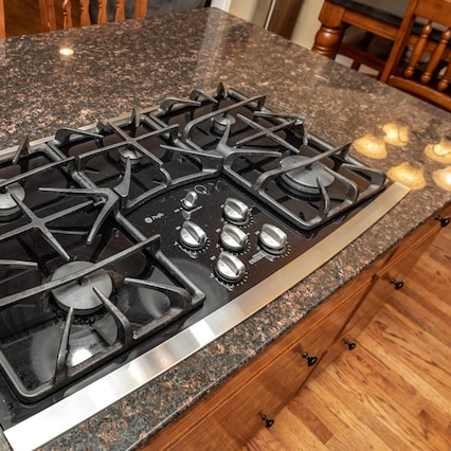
Side to side, the width of the burner cap at pixel x=82, y=288 is about 8.9 centimeters.
Seen from the camera, the burner cap at pixel x=82, y=288 lies at a depth of 93.3 centimeters.
The gas burner at pixel x=105, y=247 is at a depth of 102.4 centimeters.
